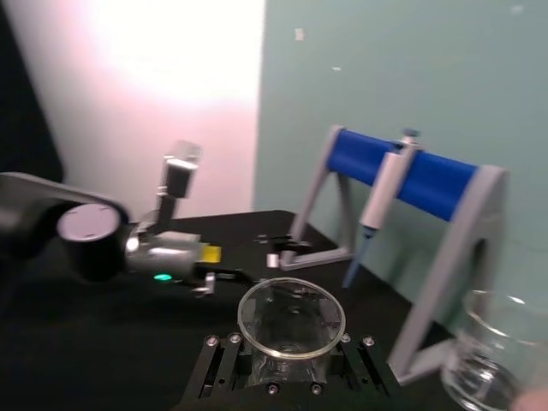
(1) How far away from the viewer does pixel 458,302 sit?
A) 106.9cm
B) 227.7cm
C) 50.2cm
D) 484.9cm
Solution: C) 50.2cm
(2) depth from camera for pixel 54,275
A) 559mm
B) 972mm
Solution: A) 559mm
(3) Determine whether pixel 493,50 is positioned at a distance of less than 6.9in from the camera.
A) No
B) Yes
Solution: A) No
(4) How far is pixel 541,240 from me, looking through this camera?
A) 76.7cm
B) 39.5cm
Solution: B) 39.5cm
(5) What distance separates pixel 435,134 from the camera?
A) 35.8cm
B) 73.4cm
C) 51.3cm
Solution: C) 51.3cm
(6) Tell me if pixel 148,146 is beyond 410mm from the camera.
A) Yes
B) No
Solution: A) Yes
